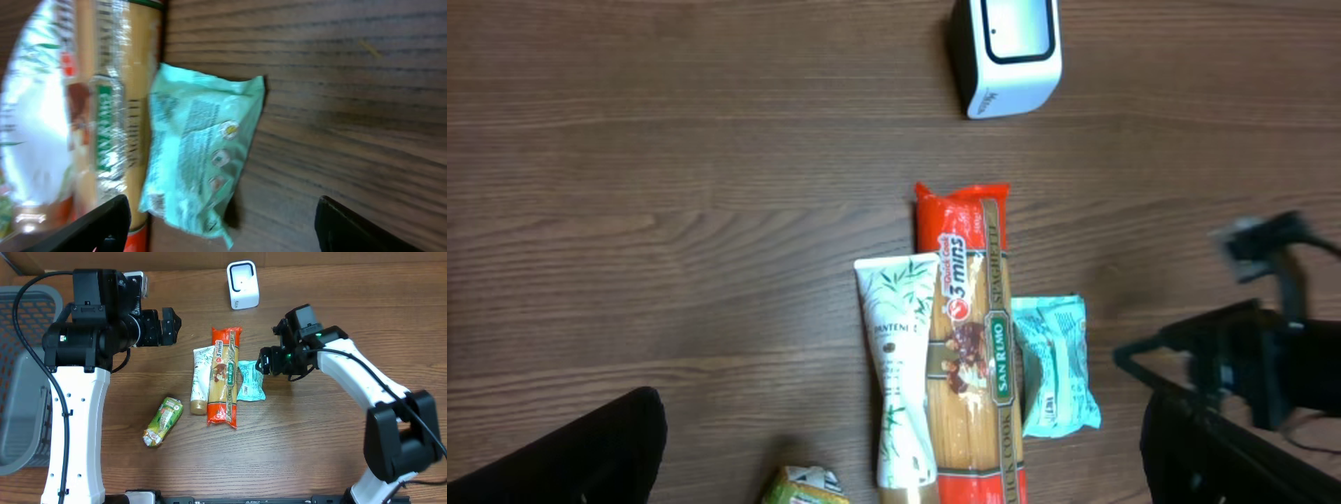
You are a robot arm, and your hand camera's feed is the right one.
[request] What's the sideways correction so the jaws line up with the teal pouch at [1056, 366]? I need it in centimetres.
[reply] To line the gripper up with the teal pouch at [1056, 366], it needs to move 14.3 centimetres right.
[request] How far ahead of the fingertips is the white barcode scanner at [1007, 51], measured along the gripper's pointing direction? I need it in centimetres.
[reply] Only counting the approach direction, the white barcode scanner at [1007, 51] is forward of the fingertip plane by 38.5 centimetres.
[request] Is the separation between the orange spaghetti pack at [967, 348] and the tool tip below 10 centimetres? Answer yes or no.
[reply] No.
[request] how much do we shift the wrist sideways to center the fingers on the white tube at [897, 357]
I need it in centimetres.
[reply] The horizontal offset in the image from the tool tip to the white tube at [897, 357] is 0.2 centimetres right.
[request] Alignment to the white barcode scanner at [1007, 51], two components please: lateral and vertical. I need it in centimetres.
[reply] Aiming the tool tip at the white barcode scanner at [1007, 51] without moving forward requires 10.3 centimetres right and 5.5 centimetres up.
